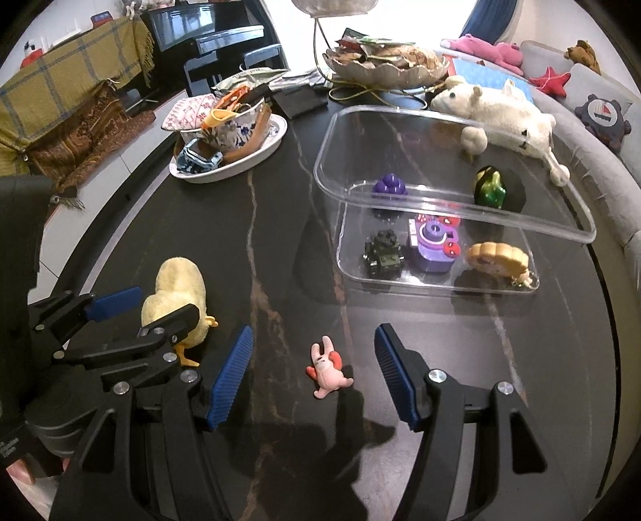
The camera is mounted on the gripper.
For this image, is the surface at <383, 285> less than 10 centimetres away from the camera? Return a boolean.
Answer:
false
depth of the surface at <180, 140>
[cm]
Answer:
34 centimetres
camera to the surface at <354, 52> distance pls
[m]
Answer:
0.39 metres
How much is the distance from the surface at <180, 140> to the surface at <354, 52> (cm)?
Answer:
40 centimetres
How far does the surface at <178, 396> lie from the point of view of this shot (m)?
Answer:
0.06 metres
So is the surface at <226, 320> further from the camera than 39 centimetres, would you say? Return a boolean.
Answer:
false
